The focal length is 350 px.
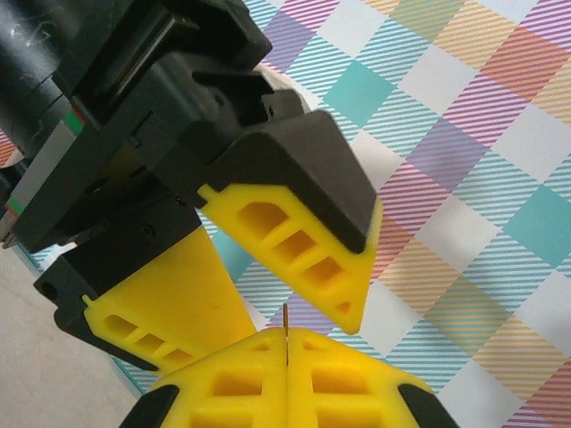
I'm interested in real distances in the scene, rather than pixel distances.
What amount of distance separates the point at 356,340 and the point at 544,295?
28.4cm

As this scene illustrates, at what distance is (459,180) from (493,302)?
0.19 m

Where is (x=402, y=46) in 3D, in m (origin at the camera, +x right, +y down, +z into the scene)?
(0.208, -0.289, 0.597)

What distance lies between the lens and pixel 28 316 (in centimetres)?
59.4

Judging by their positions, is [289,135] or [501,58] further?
[501,58]

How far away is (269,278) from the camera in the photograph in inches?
23.97

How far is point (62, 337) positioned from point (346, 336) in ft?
1.61

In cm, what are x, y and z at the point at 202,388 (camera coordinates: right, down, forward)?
(-1.5, 3.2, 6.5)

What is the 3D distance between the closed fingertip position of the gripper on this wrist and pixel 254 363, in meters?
0.02

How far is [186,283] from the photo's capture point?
0.13m

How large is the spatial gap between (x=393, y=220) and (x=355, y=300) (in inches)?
19.89

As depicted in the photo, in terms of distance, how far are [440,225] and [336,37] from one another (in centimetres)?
37.5

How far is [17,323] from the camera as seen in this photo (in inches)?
22.44

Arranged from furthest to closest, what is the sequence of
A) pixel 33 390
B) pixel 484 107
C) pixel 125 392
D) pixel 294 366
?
pixel 125 392, pixel 484 107, pixel 33 390, pixel 294 366

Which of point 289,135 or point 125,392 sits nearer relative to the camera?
point 289,135

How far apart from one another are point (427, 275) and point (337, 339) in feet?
0.58

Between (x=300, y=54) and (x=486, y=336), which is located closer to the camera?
(x=486, y=336)

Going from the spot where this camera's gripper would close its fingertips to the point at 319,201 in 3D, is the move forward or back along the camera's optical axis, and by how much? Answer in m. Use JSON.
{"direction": "back", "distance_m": 0.018}

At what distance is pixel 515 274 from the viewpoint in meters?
0.52

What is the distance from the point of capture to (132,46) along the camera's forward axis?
72mm

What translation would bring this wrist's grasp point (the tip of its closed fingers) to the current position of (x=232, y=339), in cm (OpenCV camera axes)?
(-2.0, 1.1, 3.8)

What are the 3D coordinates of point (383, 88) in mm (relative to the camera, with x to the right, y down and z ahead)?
(174, -216, 596)

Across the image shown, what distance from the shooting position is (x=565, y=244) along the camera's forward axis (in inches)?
20.13

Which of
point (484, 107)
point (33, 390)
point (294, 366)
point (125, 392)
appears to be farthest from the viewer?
point (125, 392)

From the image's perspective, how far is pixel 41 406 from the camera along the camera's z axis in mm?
488

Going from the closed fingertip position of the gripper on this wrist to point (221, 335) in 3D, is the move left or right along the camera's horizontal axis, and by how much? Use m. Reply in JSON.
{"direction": "left", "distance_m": 0.023}

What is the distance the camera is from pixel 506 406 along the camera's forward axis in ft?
1.66
